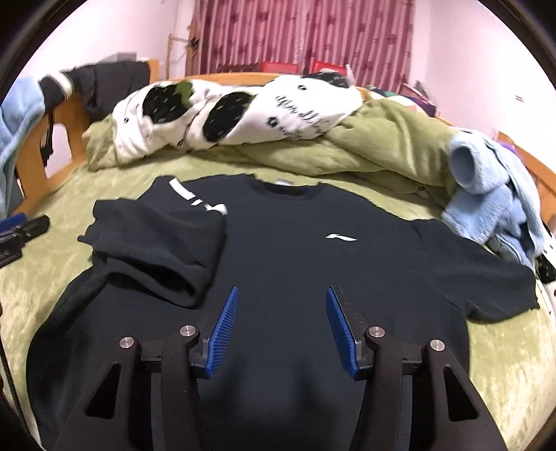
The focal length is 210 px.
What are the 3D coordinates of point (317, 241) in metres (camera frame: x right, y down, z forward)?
(0.055, 0.009, 0.332)

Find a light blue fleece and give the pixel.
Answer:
(493,194)

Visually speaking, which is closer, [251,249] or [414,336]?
[414,336]

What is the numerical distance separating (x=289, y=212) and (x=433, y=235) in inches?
11.50

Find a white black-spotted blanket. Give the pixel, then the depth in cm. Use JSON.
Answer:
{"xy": [243, 111], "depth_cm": 44.7}

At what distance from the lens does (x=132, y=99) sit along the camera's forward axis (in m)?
0.461

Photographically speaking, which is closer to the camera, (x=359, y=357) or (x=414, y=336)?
(x=359, y=357)

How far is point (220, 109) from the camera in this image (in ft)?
1.546

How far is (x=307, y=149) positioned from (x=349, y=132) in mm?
113

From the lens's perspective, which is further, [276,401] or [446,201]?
[446,201]

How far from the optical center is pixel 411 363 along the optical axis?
6.1cm

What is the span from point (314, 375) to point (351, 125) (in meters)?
0.515

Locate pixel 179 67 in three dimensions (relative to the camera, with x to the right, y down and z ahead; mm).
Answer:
(-1170, -1920, 1638)

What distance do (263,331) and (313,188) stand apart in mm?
308

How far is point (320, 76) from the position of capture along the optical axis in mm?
458

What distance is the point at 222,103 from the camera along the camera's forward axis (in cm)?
47.4

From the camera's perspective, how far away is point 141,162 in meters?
0.539

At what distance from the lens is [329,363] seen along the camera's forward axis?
0.632 ft

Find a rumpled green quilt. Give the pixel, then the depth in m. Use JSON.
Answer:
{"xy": [375, 146], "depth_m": 0.437}

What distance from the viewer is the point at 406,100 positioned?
2.140ft

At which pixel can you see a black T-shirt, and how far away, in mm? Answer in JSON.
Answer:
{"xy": [313, 264], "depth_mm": 297}
